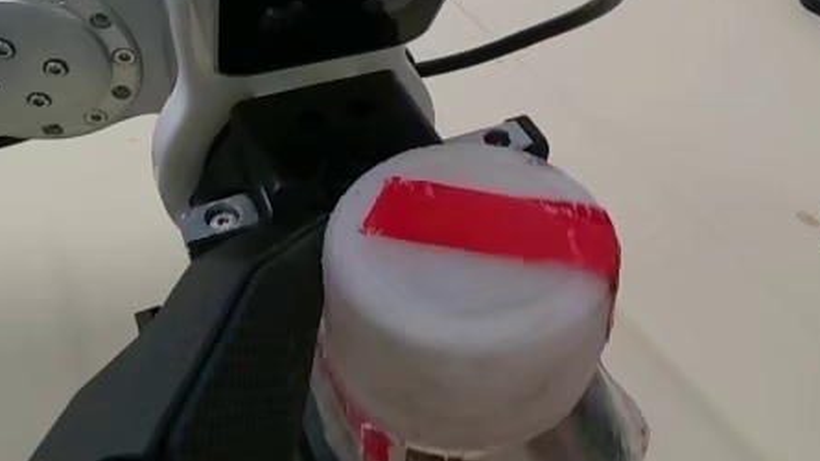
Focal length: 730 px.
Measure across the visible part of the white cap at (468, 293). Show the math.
Real size ≈ 4.4 cm
Endpoints: (468, 144), (468, 450)
Size in pixels = 450 − 144 = 306 px
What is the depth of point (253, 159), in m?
0.15
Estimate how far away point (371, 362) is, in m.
0.10
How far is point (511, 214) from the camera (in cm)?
10.0
